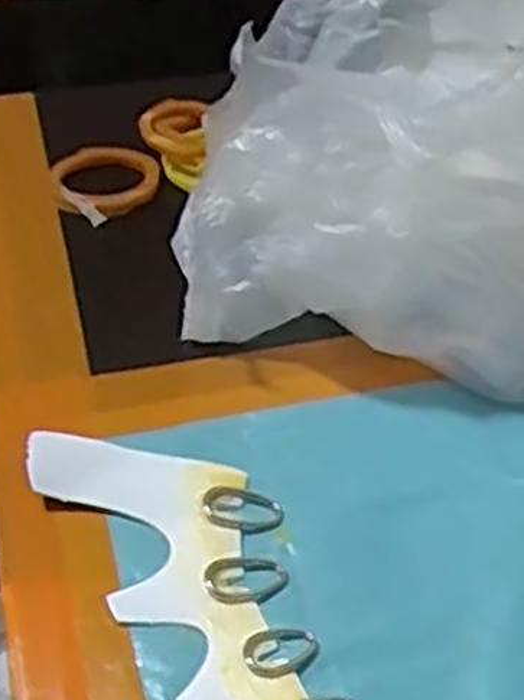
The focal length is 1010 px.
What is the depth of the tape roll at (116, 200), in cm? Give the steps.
Endpoints: (51, 175), (160, 175)
True span ≈ 6.5 cm
Span in pixels = 160 - 51 = 109 px
Depth = focal length · true span / span in pixels = 1010 · 6.5 / 109 = 60.2 cm
